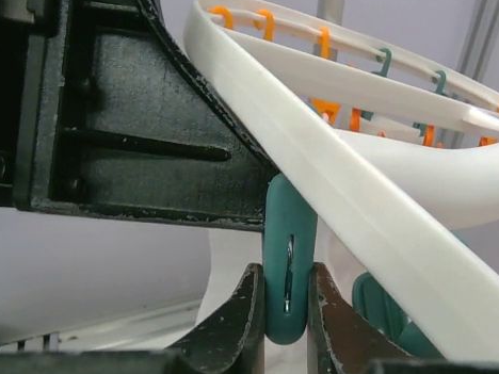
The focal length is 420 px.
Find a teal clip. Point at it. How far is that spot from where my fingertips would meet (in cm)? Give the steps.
Where the fingertips would meet: pixel (290, 274), depth: about 14.9 cm
Teal clip: pixel (290, 232), depth: about 12.6 cm
Forward = object depth - fingertip depth = 12.6 - 14.9 = -2.3 cm
Right of the fingertips: about 0.1 cm
Down from the fingertips: about -1.6 cm
Straight-line distance = sqrt(forward^2 + right^2 + down^2) = sqrt((-2.3)^2 + 0.1^2 + (-1.6)^2) = 2.8 cm
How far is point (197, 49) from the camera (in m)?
0.144
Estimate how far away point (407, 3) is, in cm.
60.9
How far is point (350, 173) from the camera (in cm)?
10.0
